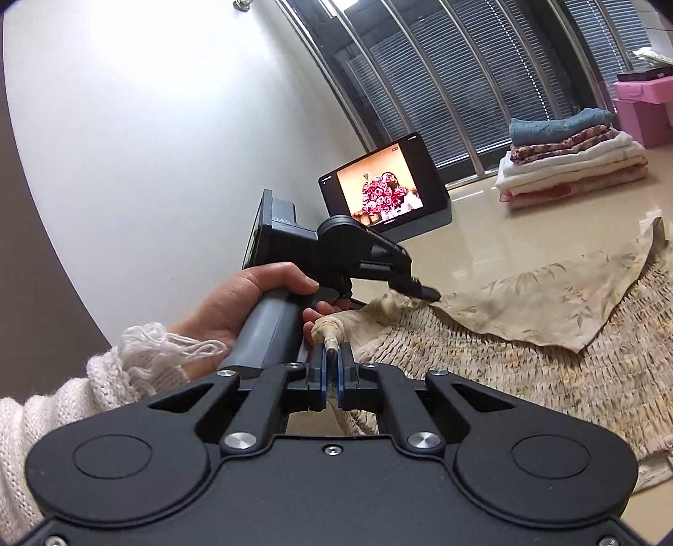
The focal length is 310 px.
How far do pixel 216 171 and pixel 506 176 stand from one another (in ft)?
1.883

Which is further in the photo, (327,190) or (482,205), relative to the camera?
(327,190)

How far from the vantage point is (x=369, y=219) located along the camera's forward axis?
2.474 ft

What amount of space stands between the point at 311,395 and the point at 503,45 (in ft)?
2.928

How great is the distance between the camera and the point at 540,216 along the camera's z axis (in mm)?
392

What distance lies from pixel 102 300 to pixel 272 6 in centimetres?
104.6

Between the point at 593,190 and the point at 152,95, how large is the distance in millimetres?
859

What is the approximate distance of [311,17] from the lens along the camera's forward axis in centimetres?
75.5

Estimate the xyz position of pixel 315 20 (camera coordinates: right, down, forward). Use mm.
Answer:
(-57, -805, 758)

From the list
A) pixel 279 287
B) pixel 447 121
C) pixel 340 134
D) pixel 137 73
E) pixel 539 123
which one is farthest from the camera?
pixel 340 134

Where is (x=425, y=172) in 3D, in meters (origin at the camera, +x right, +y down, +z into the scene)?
(0.211, -0.230, 0.672)

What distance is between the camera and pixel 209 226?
1.952ft

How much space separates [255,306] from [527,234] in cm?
36.8

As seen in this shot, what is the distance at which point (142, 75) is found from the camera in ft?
1.620

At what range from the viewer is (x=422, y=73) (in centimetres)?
70.9

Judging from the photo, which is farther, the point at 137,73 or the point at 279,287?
the point at 137,73

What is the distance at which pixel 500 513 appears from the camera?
34 millimetres

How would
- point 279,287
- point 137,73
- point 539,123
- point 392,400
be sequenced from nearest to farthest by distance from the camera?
point 392,400
point 279,287
point 539,123
point 137,73

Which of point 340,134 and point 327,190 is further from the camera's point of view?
point 340,134

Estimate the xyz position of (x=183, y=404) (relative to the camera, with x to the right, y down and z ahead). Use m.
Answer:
(-0.038, 0.034, 0.069)

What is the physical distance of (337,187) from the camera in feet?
2.570

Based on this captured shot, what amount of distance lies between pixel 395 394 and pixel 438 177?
2.227ft

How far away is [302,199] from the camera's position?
80.6 cm
